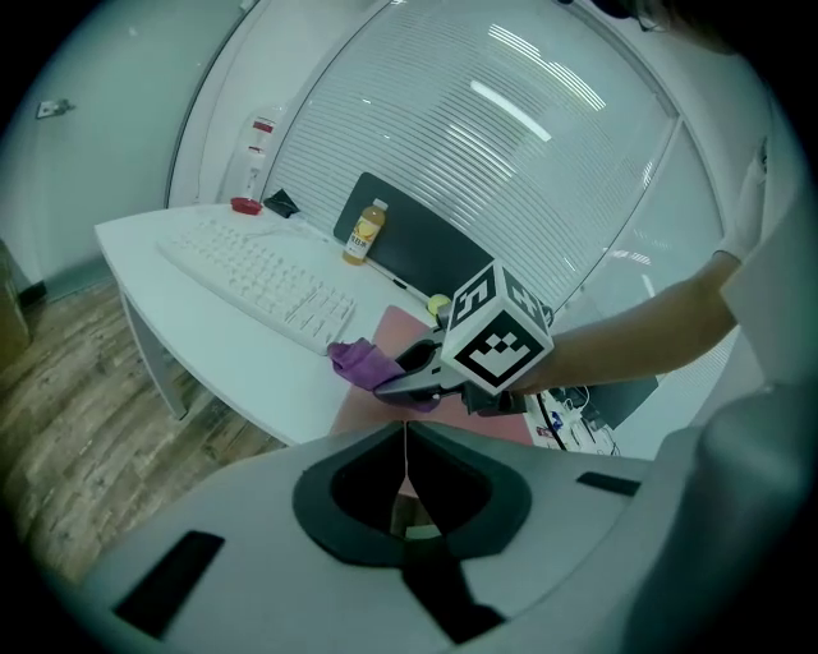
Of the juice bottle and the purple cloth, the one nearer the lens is the purple cloth.
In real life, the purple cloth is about 8 centimetres long.
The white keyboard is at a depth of 24 centimetres.
